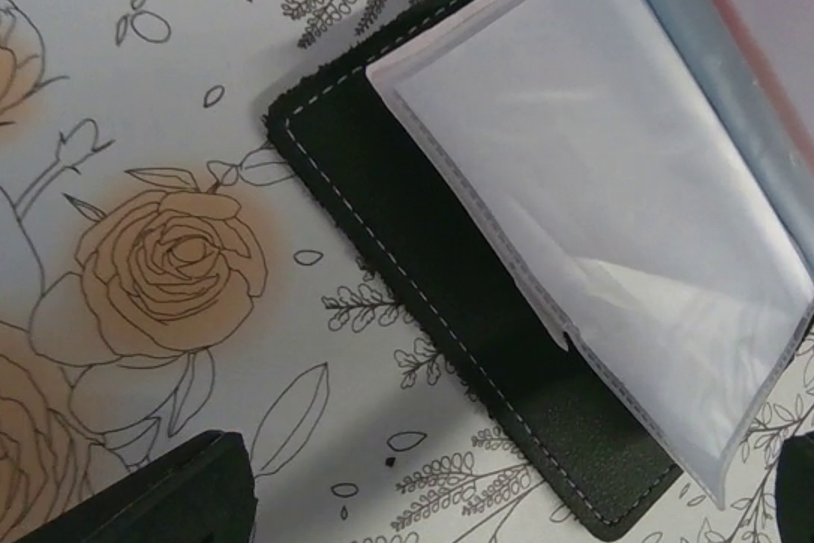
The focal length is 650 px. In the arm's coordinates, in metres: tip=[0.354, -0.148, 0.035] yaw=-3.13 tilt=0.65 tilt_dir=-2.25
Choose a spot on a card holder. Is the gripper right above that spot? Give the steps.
Card holder: at (359, 161)
Spot straight below the gripper: (454, 428)
Gap right in the image ≈ -0.018 m
Gap up in the image ≈ 0.047 m
Image right, in the arm's axes = (cos(yaw), sin(yaw)) = (cos(-3.13), sin(-3.13)) = (-1.000, -0.012)
Image up, in the arm's axes = (-sin(yaw), cos(yaw)) = (0.012, -1.000)
Move = gap right × image right + gap up × image up = -0.018 × (-1.000, -0.012) + 0.047 × (0.012, -1.000) = (0.019, -0.047) m
New position = tip + move = (0.354, -0.148) + (0.019, -0.047) = (0.373, -0.195) m
Length of the move = √(0.019² + (-0.047)²) = 0.051 m
Lined up (within 0.02 m)? 0.051 ≥ 0.02, so no
